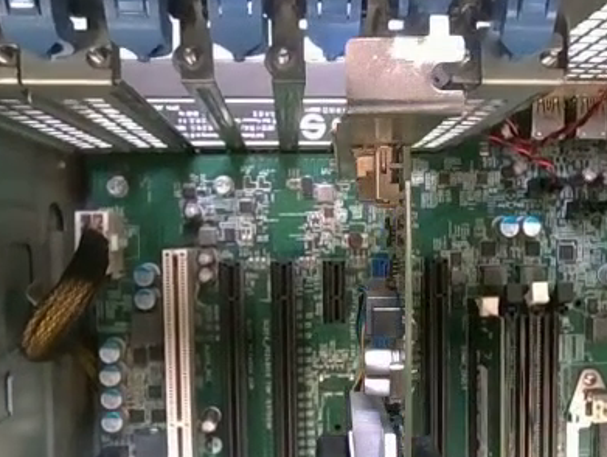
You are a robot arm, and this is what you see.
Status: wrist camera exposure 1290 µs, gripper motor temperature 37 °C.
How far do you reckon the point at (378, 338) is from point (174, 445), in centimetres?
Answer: approx. 12.3 centimeters
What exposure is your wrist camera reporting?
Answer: The wrist camera exposure is 1290 µs.
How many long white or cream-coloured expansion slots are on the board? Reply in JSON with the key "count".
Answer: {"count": 1}
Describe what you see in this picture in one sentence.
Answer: The view looks down into an open computer case, showing a green motherboard with expansion slots, a card standing upright in one of them, and a braided cable bundle plugged in on the left.
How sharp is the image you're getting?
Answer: Slightly soft and low resolution.
